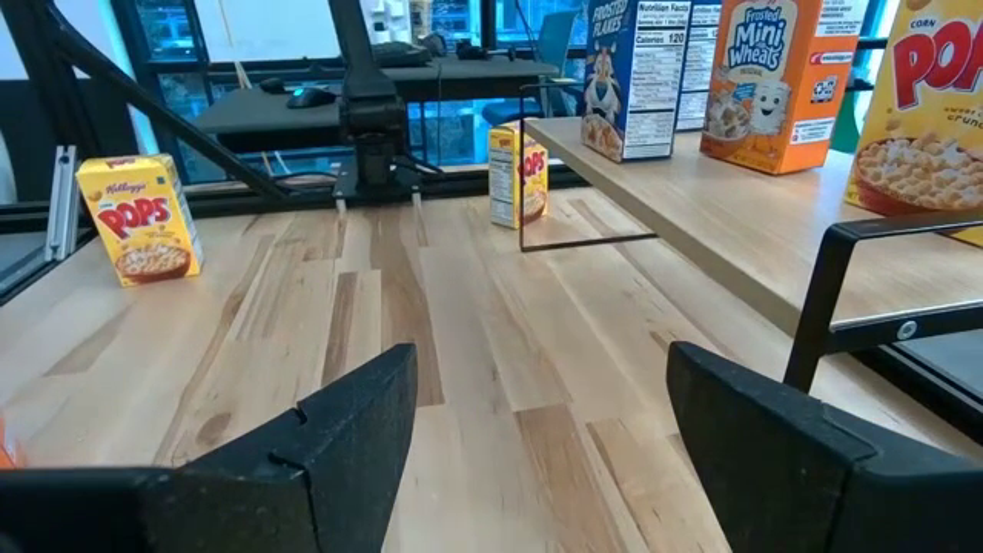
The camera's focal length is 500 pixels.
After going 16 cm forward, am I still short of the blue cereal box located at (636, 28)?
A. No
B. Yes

B

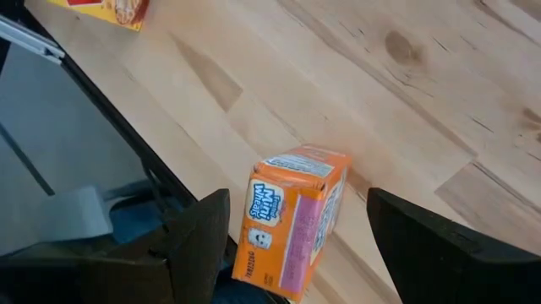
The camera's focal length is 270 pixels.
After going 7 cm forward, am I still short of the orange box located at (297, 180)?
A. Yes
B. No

B

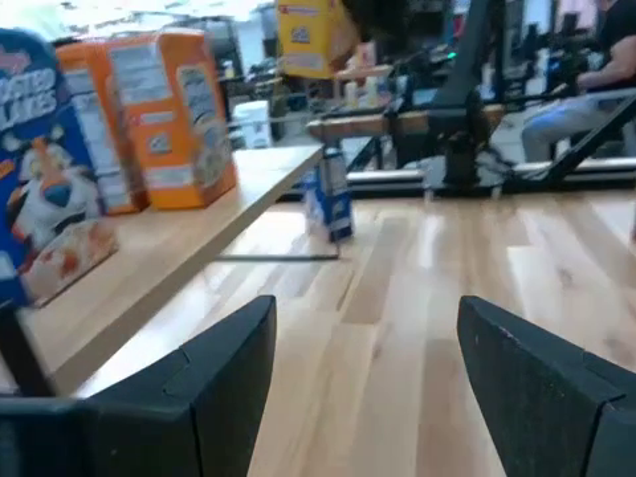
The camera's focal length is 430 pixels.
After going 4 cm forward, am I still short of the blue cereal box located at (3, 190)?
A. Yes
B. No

A

